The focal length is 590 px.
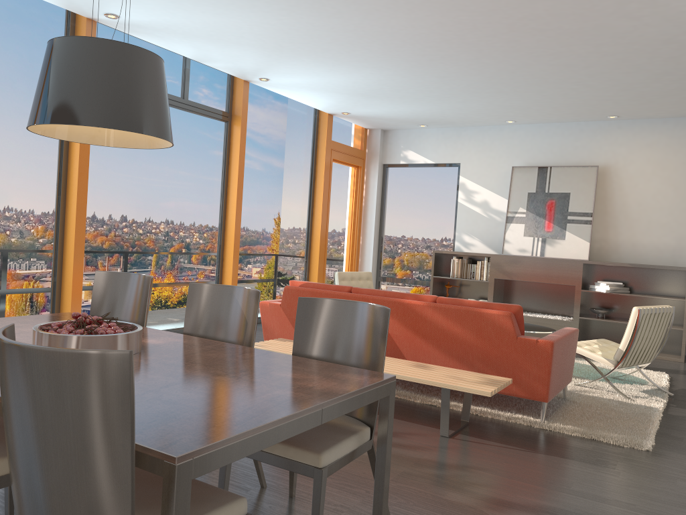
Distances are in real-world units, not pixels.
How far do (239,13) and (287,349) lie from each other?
2.92 meters

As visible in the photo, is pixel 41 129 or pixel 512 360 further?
pixel 512 360

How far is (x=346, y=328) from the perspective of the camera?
2717 millimetres

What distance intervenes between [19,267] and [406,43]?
162 inches

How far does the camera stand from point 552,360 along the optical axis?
412 cm

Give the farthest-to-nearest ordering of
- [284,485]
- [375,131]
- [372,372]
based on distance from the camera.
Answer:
1. [375,131]
2. [284,485]
3. [372,372]

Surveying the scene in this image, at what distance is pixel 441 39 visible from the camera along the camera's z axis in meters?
5.50

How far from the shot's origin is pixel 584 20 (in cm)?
484

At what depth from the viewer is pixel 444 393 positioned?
3847 millimetres

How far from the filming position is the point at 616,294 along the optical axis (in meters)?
7.67

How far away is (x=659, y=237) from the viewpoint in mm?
8024

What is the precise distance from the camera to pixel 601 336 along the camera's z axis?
8.24 meters

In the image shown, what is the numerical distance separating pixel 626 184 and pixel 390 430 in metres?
7.14

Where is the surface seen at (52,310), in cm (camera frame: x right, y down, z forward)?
(-275, 55, 563)

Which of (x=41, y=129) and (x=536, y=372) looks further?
(x=536, y=372)

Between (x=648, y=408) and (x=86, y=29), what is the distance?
5952 millimetres

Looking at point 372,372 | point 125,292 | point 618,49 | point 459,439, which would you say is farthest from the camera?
point 618,49

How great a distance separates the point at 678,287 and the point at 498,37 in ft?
14.8

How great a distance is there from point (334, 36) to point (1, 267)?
366cm

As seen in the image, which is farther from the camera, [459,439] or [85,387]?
[459,439]

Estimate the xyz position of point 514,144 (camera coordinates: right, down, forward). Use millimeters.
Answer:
(2610, -1642, 9059)

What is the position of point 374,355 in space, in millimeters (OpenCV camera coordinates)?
(135, 449, 2583)

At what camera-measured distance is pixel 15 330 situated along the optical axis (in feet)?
9.25
